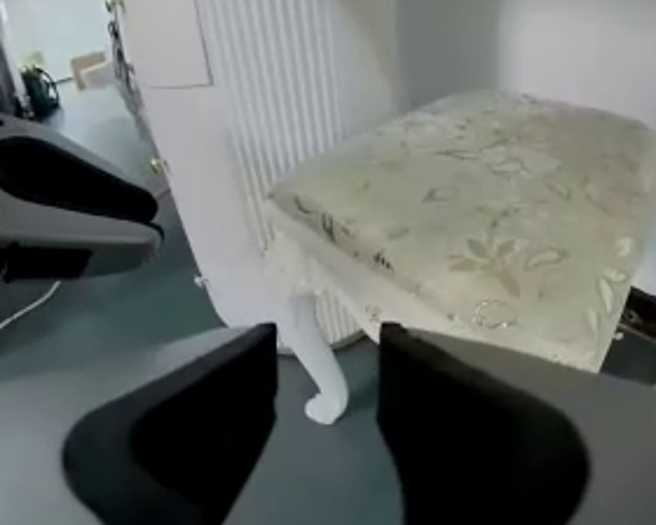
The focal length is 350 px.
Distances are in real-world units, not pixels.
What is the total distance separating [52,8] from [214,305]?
15.322 feet

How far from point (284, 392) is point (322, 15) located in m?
0.548

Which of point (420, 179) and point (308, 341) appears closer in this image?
point (420, 179)

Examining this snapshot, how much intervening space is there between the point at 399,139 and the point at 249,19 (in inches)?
7.52

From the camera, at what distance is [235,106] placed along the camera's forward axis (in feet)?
1.129

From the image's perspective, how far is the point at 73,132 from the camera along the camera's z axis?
6.191 feet

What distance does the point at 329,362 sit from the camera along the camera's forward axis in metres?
0.424

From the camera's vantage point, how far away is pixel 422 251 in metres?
0.183

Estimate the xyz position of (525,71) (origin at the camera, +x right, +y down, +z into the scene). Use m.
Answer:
(0.334, -0.297, 0.479)

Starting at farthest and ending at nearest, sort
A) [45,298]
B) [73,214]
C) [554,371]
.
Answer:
[45,298] → [73,214] → [554,371]

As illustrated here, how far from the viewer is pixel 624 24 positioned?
32.4cm

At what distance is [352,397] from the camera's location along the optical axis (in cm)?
57.3

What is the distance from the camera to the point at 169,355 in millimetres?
84

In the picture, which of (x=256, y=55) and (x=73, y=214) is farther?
(x=256, y=55)

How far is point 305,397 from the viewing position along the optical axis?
580mm

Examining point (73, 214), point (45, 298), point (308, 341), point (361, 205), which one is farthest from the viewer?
point (45, 298)

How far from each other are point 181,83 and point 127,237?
268mm

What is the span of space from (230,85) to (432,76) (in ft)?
1.554

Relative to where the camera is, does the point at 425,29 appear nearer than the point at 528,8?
No

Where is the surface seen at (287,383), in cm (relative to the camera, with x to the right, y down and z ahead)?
(-6.7, 20.1, 60.4)

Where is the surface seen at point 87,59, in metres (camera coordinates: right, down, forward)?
(-2.930, -2.212, 3.267)

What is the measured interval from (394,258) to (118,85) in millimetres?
3891

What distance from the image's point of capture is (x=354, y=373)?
60.1 centimetres
